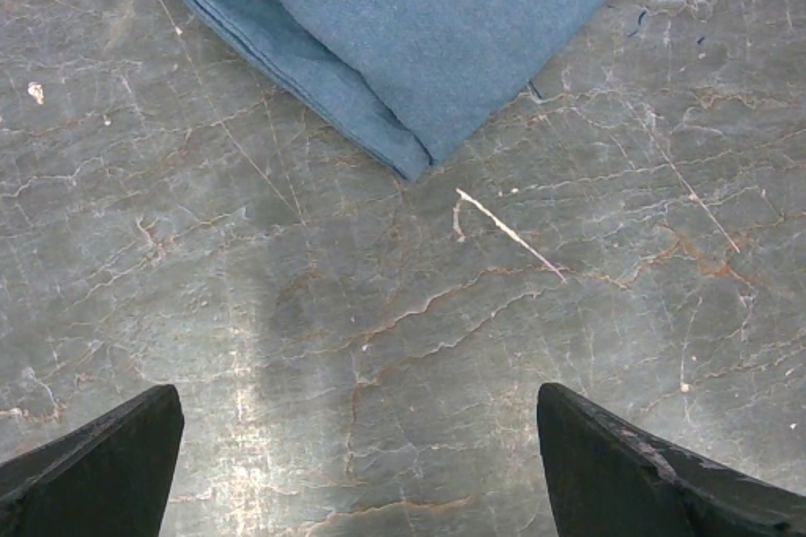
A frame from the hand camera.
claw tip to the blue cloth at (406,40) distance = 17.4 cm
